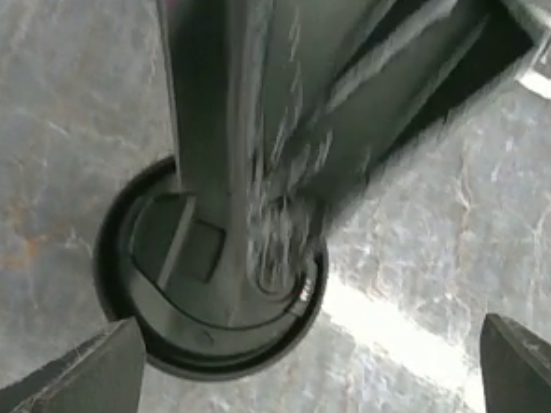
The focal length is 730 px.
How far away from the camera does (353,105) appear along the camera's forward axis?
0.476 ft

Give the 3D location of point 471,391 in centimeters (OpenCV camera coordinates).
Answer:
(10.6, 10.0, 38.6)

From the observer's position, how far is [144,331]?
26.0 centimetres

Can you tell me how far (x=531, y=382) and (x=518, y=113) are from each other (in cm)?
34.1

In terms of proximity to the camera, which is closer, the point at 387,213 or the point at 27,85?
the point at 27,85

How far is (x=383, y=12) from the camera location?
13.7 centimetres

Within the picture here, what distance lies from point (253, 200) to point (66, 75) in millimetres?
258

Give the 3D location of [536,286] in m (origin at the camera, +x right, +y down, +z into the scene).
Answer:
(0.148, 0.046, 0.406)

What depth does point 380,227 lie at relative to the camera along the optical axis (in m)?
0.39

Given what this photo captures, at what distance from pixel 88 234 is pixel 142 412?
0.295ft

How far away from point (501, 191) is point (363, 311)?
10.9 cm

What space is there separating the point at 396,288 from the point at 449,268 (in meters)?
0.03

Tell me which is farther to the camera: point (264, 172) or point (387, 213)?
point (387, 213)

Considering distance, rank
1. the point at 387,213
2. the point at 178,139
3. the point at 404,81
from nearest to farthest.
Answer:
the point at 404,81, the point at 178,139, the point at 387,213

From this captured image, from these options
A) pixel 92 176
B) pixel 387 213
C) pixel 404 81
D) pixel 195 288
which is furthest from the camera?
pixel 387 213

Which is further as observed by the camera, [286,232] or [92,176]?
[92,176]

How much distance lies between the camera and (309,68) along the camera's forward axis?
138mm

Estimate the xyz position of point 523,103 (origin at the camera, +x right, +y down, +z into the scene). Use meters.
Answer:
(0.147, -0.061, 0.427)

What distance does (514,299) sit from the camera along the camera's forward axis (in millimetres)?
401

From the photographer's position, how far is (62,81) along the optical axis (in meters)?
0.38

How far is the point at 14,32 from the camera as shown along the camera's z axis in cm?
37.6

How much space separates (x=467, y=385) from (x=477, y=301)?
0.05m

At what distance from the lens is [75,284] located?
357 mm
